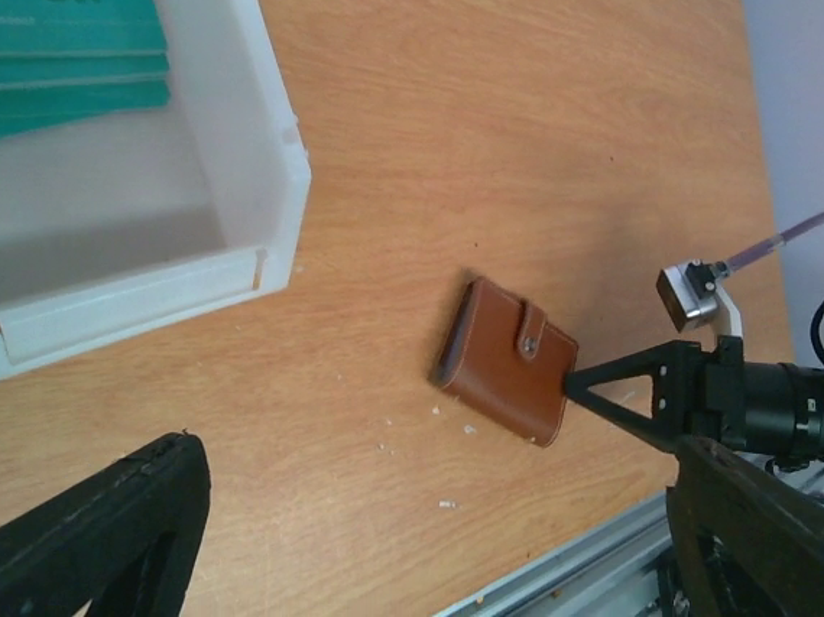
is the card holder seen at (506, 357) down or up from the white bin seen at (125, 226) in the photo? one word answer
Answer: down
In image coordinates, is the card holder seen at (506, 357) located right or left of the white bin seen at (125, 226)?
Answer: right
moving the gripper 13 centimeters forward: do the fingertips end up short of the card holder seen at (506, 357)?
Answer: yes
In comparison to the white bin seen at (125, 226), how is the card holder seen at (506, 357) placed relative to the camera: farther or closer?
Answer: farther
